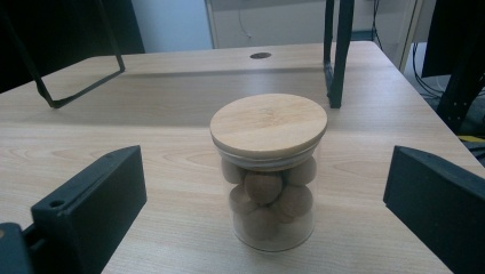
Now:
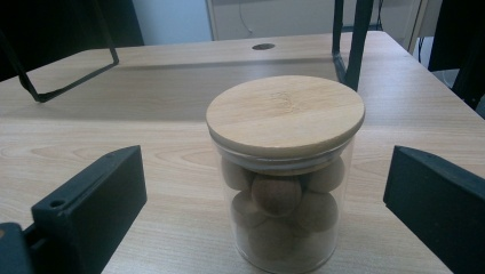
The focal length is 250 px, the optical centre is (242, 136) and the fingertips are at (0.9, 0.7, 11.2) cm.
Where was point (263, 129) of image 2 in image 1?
[252, 137]
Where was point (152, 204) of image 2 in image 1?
[163, 198]
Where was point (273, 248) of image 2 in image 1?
[262, 229]
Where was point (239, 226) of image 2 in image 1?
[235, 213]
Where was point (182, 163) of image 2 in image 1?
[187, 164]
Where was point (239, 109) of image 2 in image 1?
[235, 121]
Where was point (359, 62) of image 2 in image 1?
[342, 74]
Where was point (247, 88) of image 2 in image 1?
[242, 104]
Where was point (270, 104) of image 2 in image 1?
[258, 118]
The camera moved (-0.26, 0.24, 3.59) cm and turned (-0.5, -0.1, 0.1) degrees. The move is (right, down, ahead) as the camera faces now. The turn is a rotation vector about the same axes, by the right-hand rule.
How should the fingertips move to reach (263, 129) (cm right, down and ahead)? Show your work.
In image 1: (252, 137)
Lens distortion: small, but the point shifts too little to triangulate reliably
Estimated depth ≈ 10.2 cm
Right of the camera = (x − centre x) × depth ÷ focal length = (263 − 242) × 10.2 ÷ 250 = 0.9 cm
Down from the camera = (y − centre y) × depth ÷ focal length = (129 − 136) × 10.2 ÷ 250 = -0.3 cm
From the fingertips = (right, down, depth) − fingertips = (0.9, -0.3, 10.2) − (0.9, 0.7, 11.2) = (0.0, -1.0, -1.0) cm
Would the fingertips close on that exact spot? maybe
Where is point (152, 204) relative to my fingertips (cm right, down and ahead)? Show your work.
In image 1: (163, 198)
Lens distortion: small
With the camera's turn undone = (163, 198) rotated by (0.5, 0.1, -0.1) degrees = (164, 196)
Parallax in x = 164 − 152 = 12 px
Pixels from centre = 164 − 242 = -78 px
Depth = (focal length × move right − pixels from centre × move ahead) ÷ parallax = (250 × (-0.26) − (-78) × 3.59) ÷ 12 = (-65 − (-280.02)) ÷ 12 = 215.02 ÷ 12 = 17.9 cm
Right of the camera = (x − centre x) × depth ÷ focal length = (152 − 242) × 17.9 ÷ 250 = -6.4 cm
Down from the camera = (y − centre y) × depth ÷ focal length = (204 − 136) × 17.9 ÷ 250 = 4.9 cm
From the fingertips = (right, down, depth) − fingertips = (-6.4, 4.9, 17.9) − (0.9, 0.7, 11.2) = (-7.3, 4.2, 6.7) cm
Would the fingertips close on that exact spot? no
